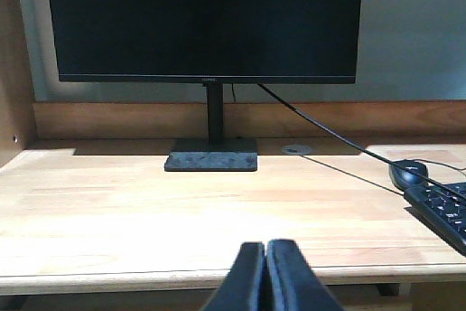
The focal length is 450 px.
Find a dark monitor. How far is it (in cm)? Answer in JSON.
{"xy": [204, 18], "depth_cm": 78.0}
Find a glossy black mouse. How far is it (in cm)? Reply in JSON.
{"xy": [407, 176], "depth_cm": 75.2}
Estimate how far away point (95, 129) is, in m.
0.985
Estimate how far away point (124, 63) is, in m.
0.798
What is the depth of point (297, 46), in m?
0.803
